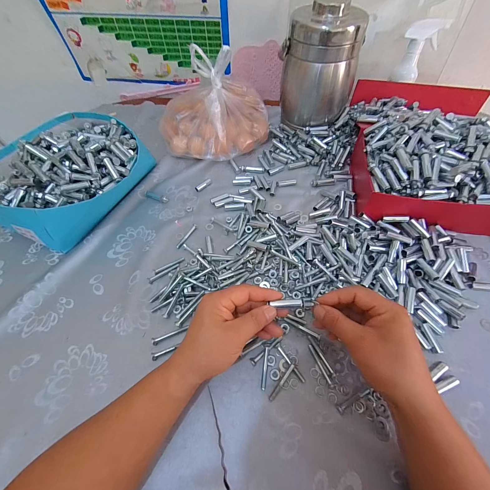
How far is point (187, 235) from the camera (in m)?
0.44
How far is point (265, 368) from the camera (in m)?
0.31
